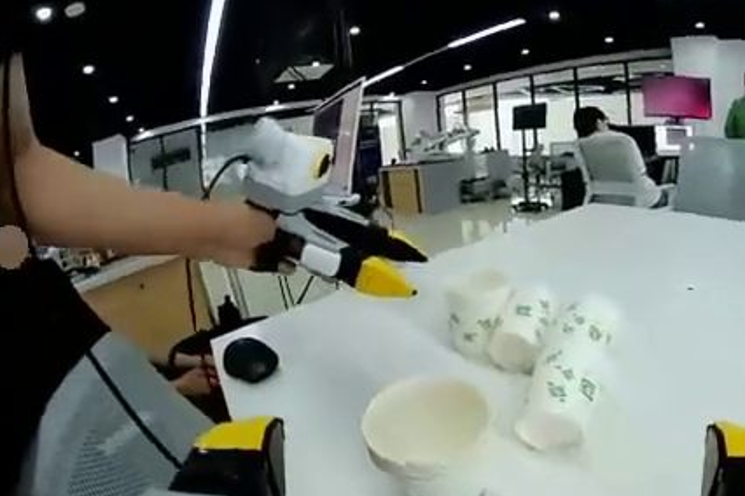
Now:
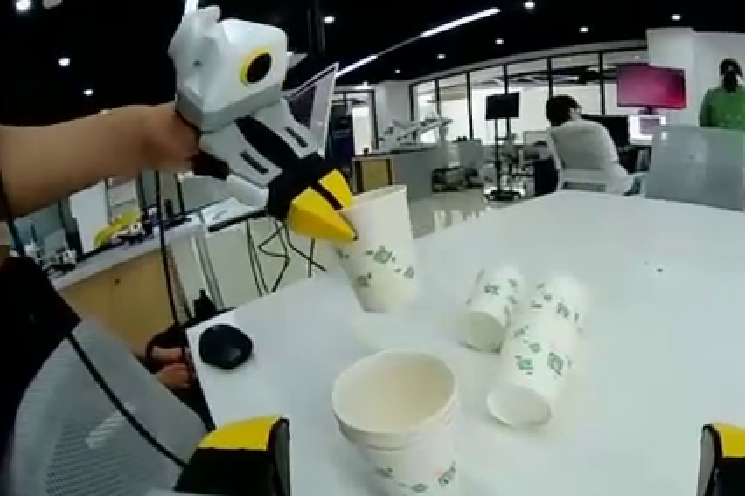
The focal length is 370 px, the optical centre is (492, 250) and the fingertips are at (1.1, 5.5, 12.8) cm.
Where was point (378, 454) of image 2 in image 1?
[409, 483]
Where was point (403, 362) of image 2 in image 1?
[434, 390]
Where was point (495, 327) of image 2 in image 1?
[526, 349]
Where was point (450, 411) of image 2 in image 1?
[480, 440]
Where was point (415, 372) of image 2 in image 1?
[446, 401]
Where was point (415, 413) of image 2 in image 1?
[446, 443]
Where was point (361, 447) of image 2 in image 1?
[391, 476]
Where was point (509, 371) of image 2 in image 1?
[541, 397]
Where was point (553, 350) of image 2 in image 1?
[585, 375]
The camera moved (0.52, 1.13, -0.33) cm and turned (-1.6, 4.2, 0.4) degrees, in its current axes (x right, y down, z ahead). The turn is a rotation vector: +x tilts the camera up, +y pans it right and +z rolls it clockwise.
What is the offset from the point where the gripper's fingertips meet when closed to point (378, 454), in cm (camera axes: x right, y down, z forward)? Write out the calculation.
Same point in image 1: (409, 483)
Lens distortion: too large to triangulate
Depth by eye ≈ 16.6 cm
Right of the camera ≈ -6.0 cm
Down from the camera ≈ 10.8 cm
From the fingertips = (right, down, depth) - fingertips = (-6.0, 10.8, 16.6) - (1.1, 5.5, 12.8) = (-7.1, 5.3, 3.8) cm
Would the fingertips close on that exact spot? no
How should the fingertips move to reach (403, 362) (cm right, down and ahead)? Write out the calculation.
Same point in image 1: (434, 390)
Lens distortion: too large to triangulate
Depth by eye ≈ 21.9 cm
Right of the camera ≈ -5.6 cm
Down from the camera ≈ 7.0 cm
From the fingertips = (right, down, depth) - fingertips = (-5.6, 7.0, 21.9) - (1.1, 5.5, 12.8) = (-6.7, 1.5, 9.1) cm
Would the fingertips close on that exact spot? no
